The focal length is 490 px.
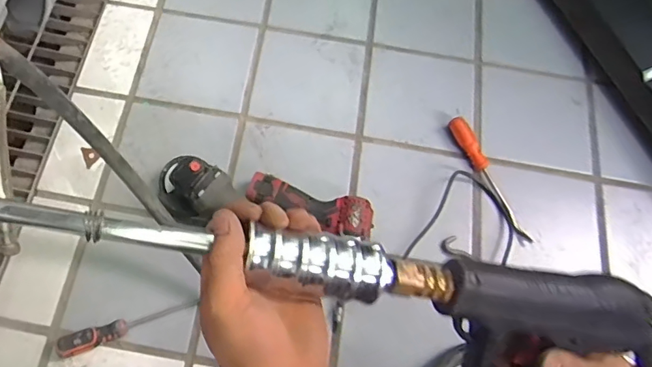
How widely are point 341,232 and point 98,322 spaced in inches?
15.71

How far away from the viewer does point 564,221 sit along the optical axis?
874 mm

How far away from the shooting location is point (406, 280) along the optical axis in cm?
35.8

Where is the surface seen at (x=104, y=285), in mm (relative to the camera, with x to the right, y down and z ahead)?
(-341, 157, 714)

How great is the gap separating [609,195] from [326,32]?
59.7 cm

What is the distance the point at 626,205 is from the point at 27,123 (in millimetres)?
1058

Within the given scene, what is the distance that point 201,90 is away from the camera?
91.5 cm

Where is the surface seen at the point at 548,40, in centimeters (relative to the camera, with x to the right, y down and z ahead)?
(46.1, -30.2, 112.8)

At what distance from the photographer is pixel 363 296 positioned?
0.35m

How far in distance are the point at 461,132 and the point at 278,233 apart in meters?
0.66

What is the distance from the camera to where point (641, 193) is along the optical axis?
0.93 metres

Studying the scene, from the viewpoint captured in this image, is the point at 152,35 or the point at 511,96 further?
the point at 511,96

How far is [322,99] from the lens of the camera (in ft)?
3.07

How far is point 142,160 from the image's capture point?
81.6 centimetres

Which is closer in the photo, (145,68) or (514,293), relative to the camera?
(514,293)

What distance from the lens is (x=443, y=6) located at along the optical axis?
3.748 ft

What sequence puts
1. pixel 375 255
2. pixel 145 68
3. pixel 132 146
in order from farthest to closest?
pixel 145 68 → pixel 132 146 → pixel 375 255

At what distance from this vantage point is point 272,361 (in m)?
0.30

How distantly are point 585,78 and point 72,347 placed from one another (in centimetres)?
104.5

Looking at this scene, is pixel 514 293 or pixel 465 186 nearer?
pixel 514 293

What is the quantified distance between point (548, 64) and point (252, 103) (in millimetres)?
671

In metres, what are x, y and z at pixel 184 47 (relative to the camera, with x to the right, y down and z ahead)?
(-0.282, -0.269, 0.949)

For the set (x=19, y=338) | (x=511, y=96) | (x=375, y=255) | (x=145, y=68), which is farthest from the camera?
(x=511, y=96)
